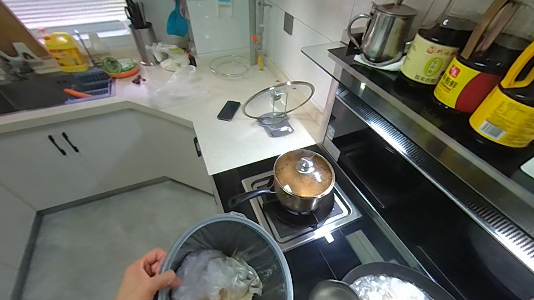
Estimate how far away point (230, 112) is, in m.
1.200
